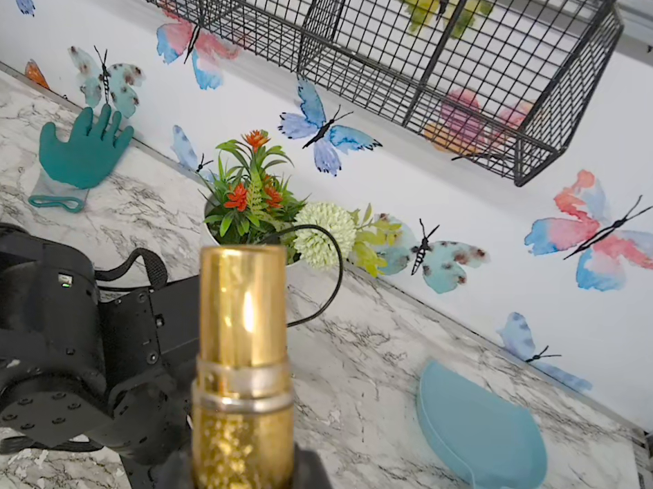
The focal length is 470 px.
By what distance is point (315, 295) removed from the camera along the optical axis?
629 millimetres

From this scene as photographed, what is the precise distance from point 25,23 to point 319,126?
52.2 centimetres

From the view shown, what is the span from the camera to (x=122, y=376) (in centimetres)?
21.3

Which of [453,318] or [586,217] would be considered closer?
[586,217]

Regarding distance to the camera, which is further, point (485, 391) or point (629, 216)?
point (485, 391)

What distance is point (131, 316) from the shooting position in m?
0.23

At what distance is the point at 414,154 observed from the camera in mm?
615

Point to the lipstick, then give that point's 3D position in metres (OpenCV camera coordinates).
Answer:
(243, 351), at (-0.015, 0.017, 0.079)

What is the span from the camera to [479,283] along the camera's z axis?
68.5 cm

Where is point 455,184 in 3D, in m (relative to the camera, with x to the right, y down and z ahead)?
(0.152, -0.072, 0.622)

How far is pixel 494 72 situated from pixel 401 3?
11.8 centimetres

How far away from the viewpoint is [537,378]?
0.68m

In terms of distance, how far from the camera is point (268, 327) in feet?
0.27

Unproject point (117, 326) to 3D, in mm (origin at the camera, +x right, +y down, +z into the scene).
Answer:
(-109, 40, 228)

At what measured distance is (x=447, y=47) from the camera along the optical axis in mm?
521

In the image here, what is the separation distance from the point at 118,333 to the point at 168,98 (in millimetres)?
532

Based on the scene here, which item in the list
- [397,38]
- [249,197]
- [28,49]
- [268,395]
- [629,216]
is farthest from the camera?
[28,49]

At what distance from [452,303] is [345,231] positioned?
0.996 feet
